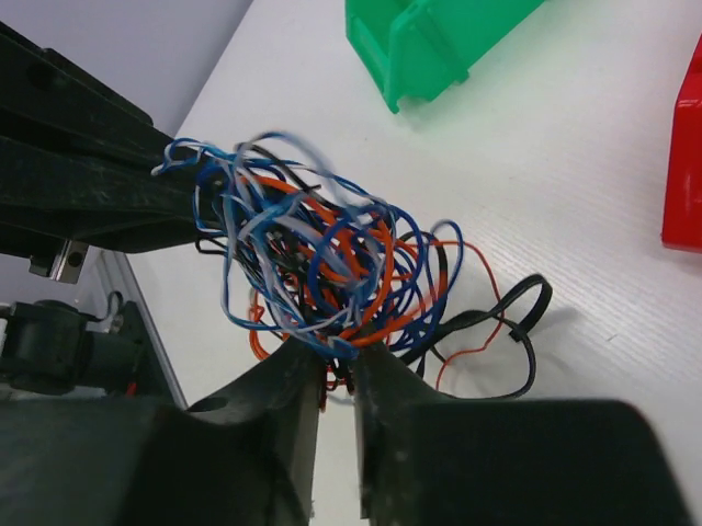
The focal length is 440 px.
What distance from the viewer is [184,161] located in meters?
0.14

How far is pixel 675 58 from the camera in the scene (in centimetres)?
24.2

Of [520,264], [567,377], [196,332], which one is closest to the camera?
[567,377]

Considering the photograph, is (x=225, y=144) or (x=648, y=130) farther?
(x=225, y=144)

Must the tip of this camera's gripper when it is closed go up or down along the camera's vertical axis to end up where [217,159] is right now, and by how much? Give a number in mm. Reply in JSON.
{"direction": "up", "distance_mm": 54}

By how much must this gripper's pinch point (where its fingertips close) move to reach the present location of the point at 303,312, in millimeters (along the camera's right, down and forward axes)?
(-9, -6, -27)

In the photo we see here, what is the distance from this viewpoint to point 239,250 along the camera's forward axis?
12.7cm

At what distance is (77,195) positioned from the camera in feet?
0.41

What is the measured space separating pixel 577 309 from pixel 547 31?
200 millimetres

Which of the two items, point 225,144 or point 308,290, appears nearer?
point 308,290

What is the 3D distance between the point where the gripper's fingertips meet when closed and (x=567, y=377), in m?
0.15

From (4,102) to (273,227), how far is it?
7.9 cm

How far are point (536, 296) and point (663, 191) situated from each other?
0.08 m

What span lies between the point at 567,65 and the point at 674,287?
0.16 m

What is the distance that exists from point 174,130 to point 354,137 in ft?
1.40

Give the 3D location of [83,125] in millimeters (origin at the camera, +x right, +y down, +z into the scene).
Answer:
(-79, -41, 126)

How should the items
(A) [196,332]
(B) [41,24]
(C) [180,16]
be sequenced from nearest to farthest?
(A) [196,332] < (B) [41,24] < (C) [180,16]

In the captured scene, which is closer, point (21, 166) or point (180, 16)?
point (21, 166)

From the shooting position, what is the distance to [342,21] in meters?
0.47

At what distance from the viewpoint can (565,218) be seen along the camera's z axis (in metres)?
0.25

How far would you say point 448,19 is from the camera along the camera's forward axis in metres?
0.29

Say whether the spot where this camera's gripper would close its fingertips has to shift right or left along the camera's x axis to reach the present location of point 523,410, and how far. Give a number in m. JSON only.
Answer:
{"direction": "right", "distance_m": 0.018}

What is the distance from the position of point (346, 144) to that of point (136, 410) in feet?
1.27

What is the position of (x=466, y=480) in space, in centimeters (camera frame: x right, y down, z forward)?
(0.8, 1.5, 3.0)

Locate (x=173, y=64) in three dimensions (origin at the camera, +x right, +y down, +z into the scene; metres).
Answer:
(-0.268, -0.303, 0.642)

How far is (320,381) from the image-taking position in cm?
12.4

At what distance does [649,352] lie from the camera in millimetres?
208
